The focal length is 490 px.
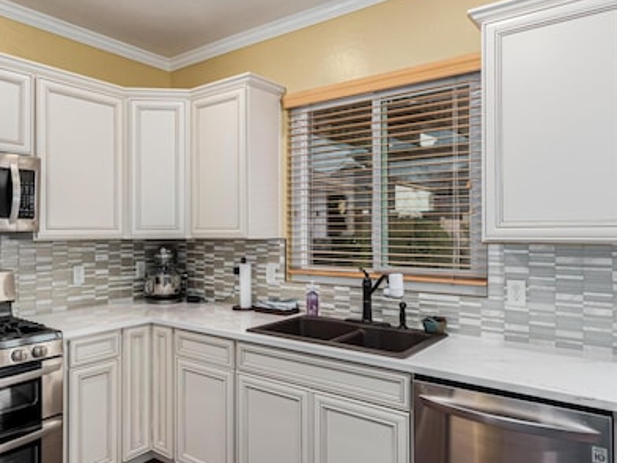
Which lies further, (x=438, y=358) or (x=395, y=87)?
(x=395, y=87)

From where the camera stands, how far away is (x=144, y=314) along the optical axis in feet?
9.89

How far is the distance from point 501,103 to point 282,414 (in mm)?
1696

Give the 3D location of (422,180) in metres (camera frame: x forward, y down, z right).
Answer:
(2.70, -0.28, 0.60)

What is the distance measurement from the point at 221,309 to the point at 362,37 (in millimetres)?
1896

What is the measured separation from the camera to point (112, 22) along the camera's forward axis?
3.11 meters

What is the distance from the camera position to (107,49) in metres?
3.38

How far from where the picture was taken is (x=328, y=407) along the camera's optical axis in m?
2.21

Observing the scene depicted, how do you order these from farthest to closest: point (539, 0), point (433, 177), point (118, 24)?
point (118, 24)
point (433, 177)
point (539, 0)

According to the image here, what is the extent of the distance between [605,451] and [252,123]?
2276mm

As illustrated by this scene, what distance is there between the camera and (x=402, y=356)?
2.05 m

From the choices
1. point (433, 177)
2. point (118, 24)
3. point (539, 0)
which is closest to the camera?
point (539, 0)

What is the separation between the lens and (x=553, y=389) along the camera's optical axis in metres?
1.73

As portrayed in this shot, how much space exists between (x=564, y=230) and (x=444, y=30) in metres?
1.22

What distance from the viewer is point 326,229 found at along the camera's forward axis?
3.09 metres

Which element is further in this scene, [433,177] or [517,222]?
[433,177]

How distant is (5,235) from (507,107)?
2.72 metres

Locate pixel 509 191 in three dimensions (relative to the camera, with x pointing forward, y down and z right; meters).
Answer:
(2.09, -0.17, 0.81)

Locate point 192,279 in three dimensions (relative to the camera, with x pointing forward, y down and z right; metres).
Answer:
(3.64, 0.36, -0.88)

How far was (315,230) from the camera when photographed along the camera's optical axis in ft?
10.3

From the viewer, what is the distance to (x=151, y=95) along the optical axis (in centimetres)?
319

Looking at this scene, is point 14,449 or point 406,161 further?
point 406,161

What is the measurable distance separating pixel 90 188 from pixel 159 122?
65cm
